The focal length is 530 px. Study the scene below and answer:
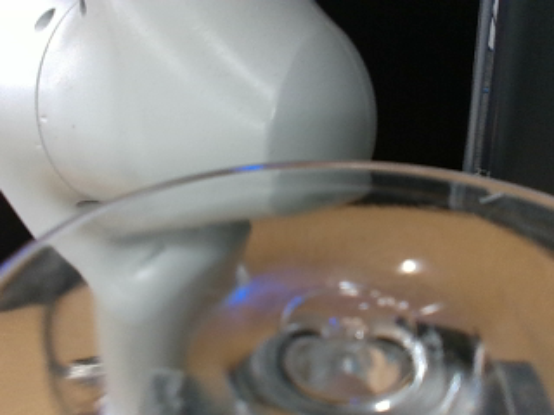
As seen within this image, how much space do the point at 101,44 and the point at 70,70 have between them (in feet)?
0.066

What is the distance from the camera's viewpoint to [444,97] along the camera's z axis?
0.717 metres

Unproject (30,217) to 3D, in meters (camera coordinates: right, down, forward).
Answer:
(-0.136, 0.006, 0.283)

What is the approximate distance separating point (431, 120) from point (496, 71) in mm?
100

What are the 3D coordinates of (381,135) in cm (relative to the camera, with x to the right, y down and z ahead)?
(13.0, -9.6, 72.0)

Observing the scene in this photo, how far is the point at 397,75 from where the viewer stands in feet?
2.220

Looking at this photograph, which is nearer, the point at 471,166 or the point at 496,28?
the point at 496,28

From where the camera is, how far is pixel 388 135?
72.4cm

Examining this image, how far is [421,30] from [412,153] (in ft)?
0.571

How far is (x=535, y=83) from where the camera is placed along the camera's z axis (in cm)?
64.1

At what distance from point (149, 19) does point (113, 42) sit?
0.067 feet

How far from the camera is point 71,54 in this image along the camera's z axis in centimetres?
23.8

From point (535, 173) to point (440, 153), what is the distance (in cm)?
13.6

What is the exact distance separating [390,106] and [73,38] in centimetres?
52.0

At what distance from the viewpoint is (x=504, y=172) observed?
73.6 cm

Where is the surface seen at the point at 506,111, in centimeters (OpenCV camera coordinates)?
(29.0, -12.5, 70.3)

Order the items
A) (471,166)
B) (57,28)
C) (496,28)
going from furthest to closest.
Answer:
(471,166)
(496,28)
(57,28)

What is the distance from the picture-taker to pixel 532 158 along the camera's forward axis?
2.224 feet

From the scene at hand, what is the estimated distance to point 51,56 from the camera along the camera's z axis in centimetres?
24.1

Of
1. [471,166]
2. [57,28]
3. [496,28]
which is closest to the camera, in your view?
[57,28]

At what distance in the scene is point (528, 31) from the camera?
630mm
